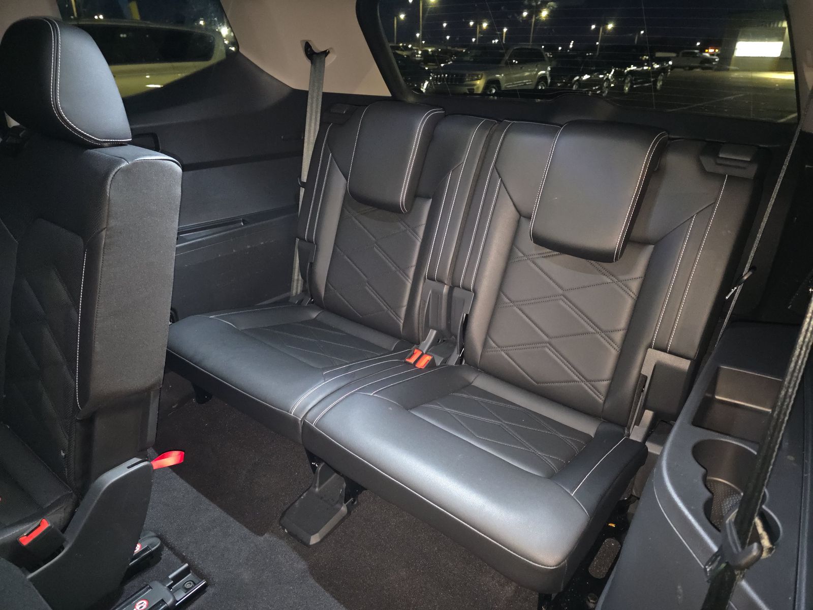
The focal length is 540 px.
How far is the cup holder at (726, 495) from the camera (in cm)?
76.2
